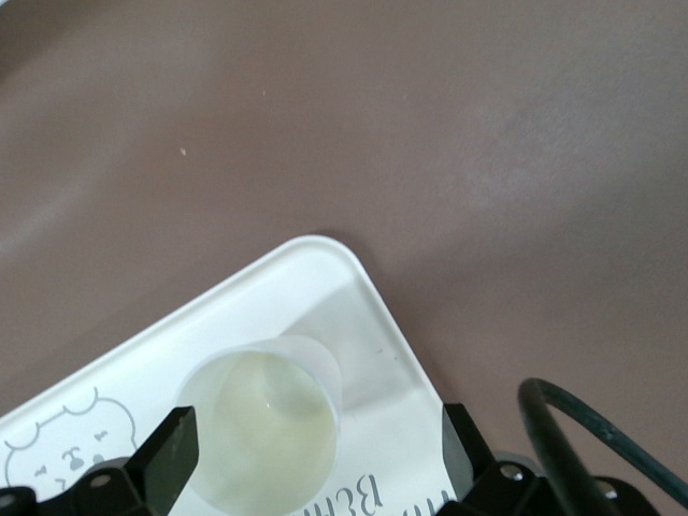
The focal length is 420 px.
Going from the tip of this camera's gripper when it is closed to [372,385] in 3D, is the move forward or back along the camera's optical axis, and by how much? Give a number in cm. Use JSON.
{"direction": "forward", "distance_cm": 9.0}

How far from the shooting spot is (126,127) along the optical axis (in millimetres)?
274

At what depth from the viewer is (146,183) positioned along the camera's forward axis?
273mm

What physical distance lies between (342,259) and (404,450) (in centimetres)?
12.3

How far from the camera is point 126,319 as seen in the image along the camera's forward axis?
276mm

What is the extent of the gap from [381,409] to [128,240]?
19.7 cm

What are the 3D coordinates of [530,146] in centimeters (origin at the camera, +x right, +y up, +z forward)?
(10.9, 6.7, 24.6)

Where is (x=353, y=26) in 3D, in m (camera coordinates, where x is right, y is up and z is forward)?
(0.004, 0.145, 0.257)

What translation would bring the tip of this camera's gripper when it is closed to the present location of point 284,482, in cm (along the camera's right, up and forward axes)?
(-1.8, -4.5, 3.0)

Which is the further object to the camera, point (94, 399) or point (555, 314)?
point (94, 399)

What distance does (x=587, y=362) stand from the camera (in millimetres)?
243

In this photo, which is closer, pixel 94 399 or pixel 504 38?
pixel 504 38

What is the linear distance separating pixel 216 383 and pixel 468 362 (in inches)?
5.78

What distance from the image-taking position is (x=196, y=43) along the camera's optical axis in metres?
0.27

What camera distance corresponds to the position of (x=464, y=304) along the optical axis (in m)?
0.25

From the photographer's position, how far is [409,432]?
25.2 centimetres

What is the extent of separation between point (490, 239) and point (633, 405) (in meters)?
0.13

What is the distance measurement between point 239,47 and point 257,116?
47 millimetres

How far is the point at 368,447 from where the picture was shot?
0.26 meters

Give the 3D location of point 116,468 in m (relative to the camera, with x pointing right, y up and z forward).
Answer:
(-0.061, -0.056, 0.110)

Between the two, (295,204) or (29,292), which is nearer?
(295,204)

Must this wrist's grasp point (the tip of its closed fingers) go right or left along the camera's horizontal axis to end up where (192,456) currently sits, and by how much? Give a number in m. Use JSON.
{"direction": "left", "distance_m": 0.043}

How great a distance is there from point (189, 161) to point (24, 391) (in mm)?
197

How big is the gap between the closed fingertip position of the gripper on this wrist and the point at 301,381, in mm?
97

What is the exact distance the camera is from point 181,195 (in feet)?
0.89
